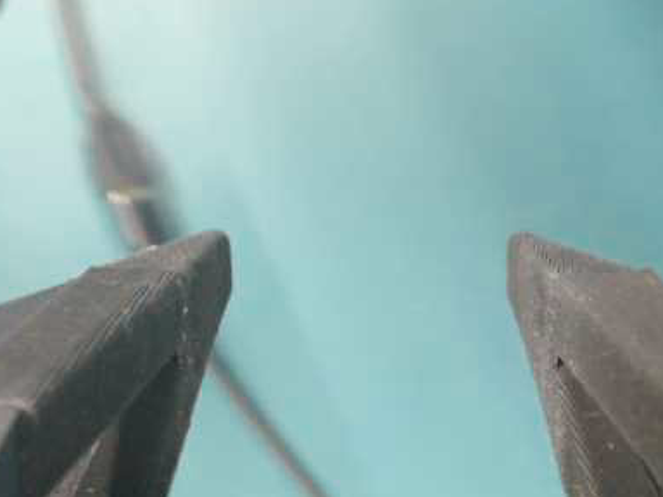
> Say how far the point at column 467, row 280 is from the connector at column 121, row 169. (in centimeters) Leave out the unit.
12.6
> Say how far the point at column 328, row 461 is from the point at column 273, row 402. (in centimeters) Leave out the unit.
2.6
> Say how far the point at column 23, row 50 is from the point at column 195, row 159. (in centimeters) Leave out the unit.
7.5
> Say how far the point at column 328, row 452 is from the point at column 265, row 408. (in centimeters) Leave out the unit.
2.5
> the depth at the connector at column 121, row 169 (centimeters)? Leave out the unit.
39.3
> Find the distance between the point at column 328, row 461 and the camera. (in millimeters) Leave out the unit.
358
